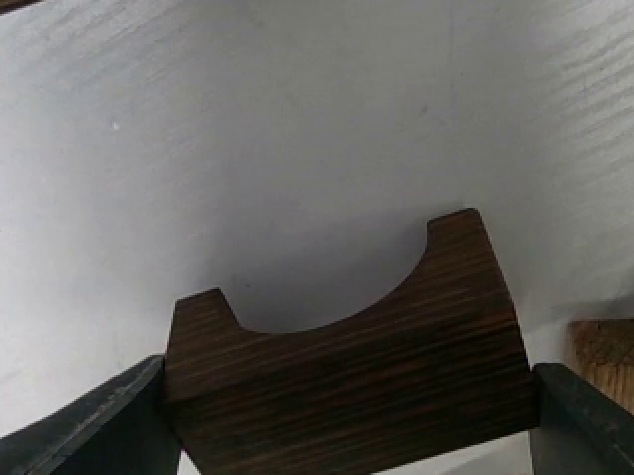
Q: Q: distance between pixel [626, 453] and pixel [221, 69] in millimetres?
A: approximately 89 mm
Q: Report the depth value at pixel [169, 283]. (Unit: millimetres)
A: approximately 158 mm
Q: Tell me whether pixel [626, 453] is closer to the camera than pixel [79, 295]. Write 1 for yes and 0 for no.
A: 1
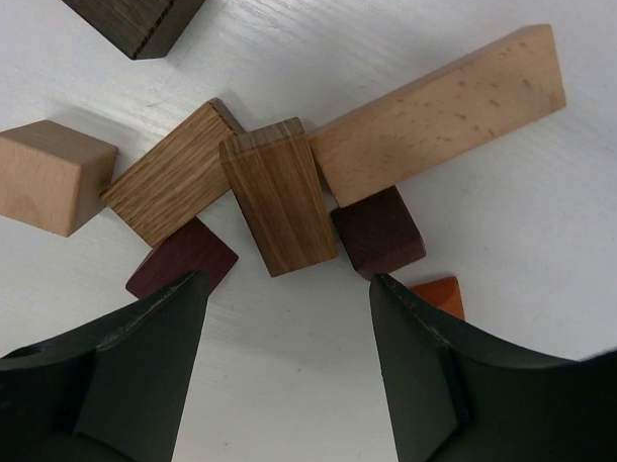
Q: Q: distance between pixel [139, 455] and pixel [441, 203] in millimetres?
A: approximately 142 mm
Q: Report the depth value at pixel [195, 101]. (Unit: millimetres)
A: approximately 153 mm
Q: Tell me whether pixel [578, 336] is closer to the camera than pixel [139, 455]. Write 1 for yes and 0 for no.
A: 0
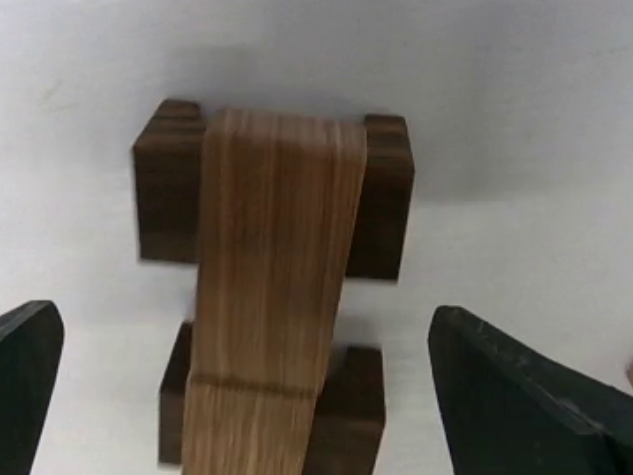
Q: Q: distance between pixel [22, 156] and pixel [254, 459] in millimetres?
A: approximately 99 mm
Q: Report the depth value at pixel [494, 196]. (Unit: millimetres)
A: approximately 178 mm
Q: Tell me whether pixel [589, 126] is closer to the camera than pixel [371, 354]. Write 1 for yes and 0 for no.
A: 1
